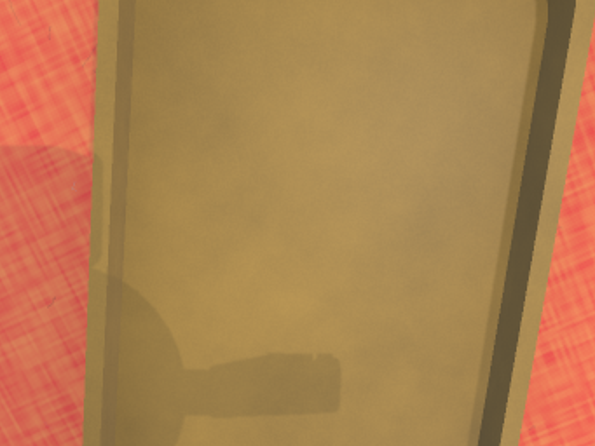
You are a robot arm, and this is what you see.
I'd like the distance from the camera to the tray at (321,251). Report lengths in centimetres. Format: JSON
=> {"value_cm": 21.8}
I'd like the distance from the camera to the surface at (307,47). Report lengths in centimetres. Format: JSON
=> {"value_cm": 21.1}
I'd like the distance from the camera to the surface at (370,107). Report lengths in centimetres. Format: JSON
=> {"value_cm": 21.3}
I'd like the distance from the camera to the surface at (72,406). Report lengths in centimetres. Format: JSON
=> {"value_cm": 22.6}
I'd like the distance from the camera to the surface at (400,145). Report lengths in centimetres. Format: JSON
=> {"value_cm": 21.5}
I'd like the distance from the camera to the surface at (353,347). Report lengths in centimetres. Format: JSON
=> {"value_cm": 22.2}
